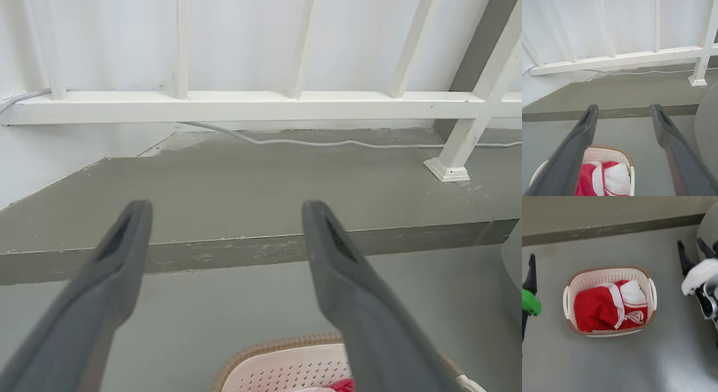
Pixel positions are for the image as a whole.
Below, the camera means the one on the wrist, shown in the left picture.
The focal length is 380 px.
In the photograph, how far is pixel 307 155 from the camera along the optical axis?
2.879 ft

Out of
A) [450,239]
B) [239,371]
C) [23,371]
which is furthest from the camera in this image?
[450,239]

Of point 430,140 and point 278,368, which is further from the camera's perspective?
point 430,140

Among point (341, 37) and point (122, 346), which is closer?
point (122, 346)

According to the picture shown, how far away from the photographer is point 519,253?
0.608 metres

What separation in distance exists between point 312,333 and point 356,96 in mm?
412

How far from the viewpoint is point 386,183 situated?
827mm

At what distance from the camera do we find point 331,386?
0.501 metres

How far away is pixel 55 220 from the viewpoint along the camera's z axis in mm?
610

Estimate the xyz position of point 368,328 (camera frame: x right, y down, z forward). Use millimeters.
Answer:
(19, 24, 71)

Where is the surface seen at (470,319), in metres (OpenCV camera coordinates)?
(0.353, 0.209, 0.675)

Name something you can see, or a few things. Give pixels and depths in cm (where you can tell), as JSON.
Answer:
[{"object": "white railing", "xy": [338, 105], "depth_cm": 67.6}, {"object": "basket", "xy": [277, 380], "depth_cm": 46.9}, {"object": "white cable", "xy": [338, 144]}]

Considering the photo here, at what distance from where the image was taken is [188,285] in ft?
2.100

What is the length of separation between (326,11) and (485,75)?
0.338 m

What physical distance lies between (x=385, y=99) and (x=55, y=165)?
2.030ft

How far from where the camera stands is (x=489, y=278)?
0.752 metres

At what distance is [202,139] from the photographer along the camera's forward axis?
881mm

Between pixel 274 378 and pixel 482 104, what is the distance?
0.641 meters
